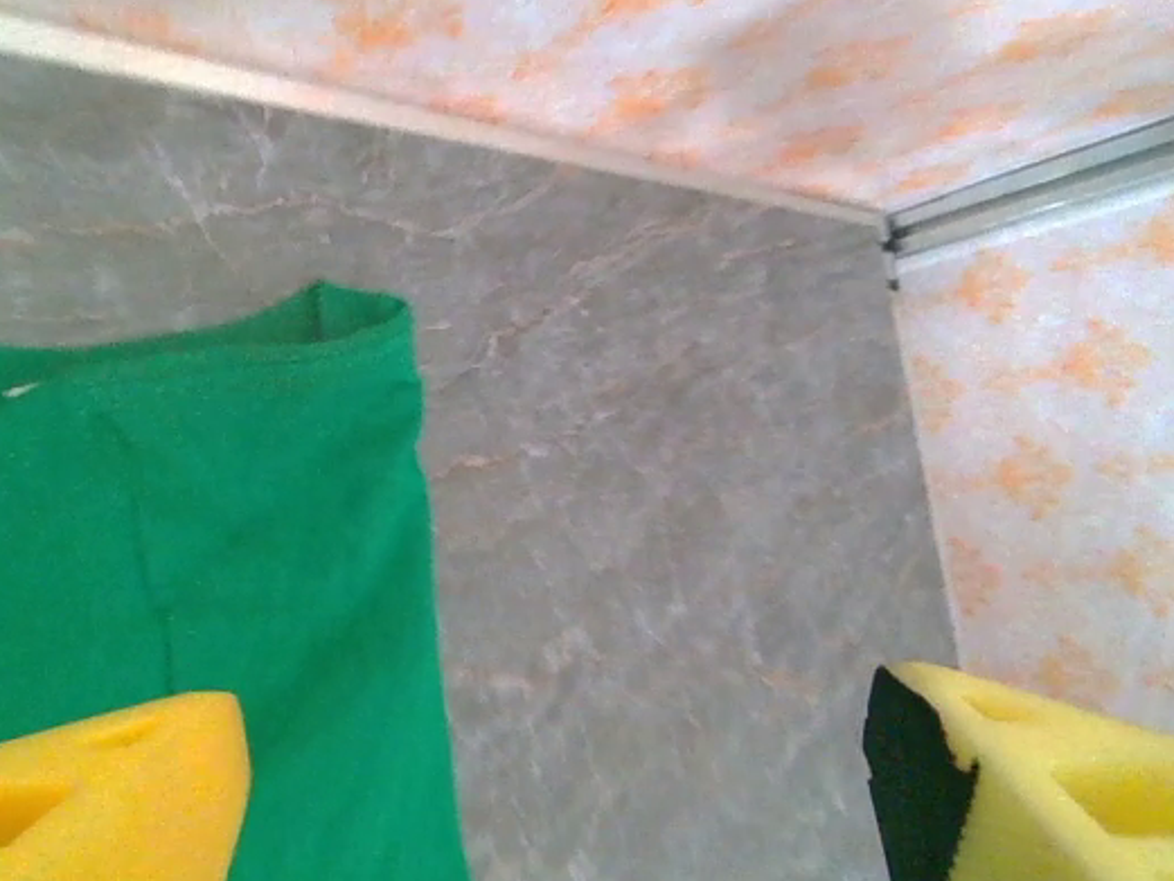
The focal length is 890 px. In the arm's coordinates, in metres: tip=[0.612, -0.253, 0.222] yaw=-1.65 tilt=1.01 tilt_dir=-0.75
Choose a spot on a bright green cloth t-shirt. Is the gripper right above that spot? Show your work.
Bright green cloth t-shirt: pixel (79, 535)
Going straight down, the gripper lands at: (39, 663)
Gap right in the image: about 0.005 m
Gap up in the image: about 0.034 m
Image right, in the arm's axes = (cos(yaw), sin(yaw)) = (cos(-1.65), sin(-1.65)) = (-0.079, -0.997)
Image up, in the arm's axes = (-sin(yaw), cos(yaw)) = (0.997, -0.079)
Move = gap right * image right + gap up * image up = 0.005 * (-0.079, -0.997) + 0.034 * (0.997, -0.079) = (0.034, -0.008) m
New position = tip + move = (0.612, -0.253) + (0.034, -0.008) = (0.646, -0.261) m
Distance to move = sqrt(0.034^2 + (-0.008)^2) = 0.035 m
Lined up (within 0.02 m)? 0.035 >= 0.02, so no
